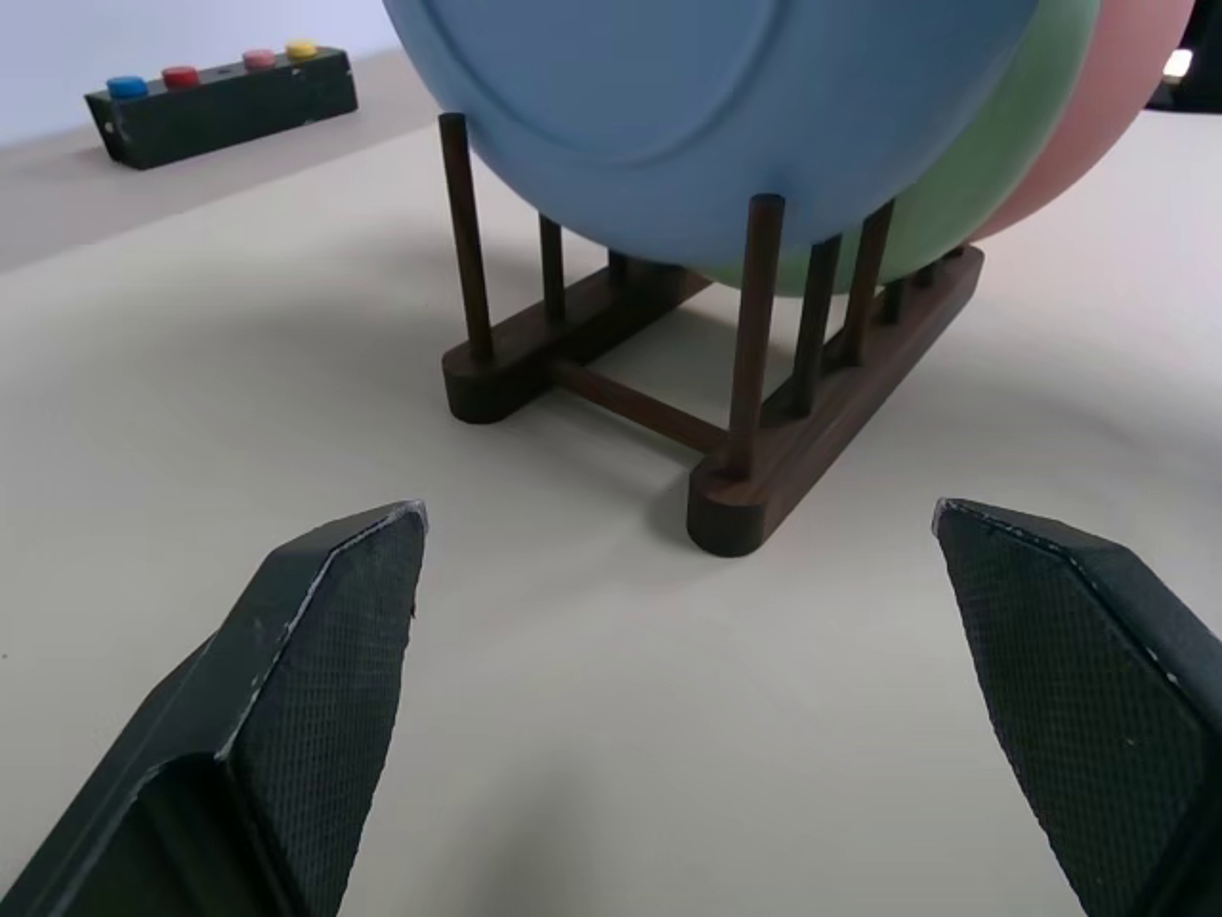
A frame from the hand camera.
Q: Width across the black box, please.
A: 5.2 cm
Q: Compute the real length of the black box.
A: 18.6 cm
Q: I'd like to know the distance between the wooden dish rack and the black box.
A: 49.2 cm
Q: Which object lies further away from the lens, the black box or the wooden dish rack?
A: The black box
